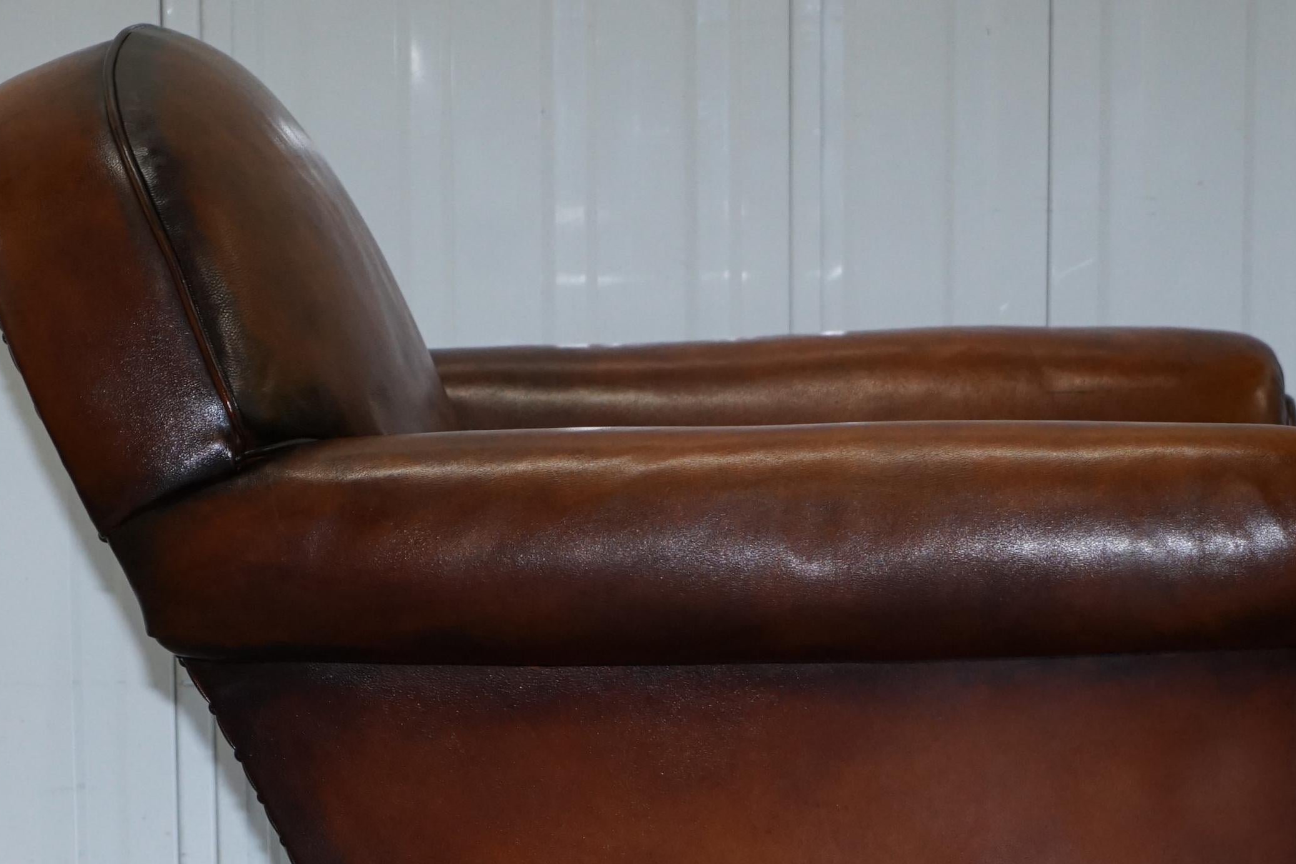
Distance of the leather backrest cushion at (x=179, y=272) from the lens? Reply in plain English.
I'd say 1.5 m.
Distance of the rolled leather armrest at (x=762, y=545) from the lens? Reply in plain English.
I'd say 1.5 m.
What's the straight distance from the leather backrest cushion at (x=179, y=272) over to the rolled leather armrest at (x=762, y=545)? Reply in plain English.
Straight line: 0.4 m.
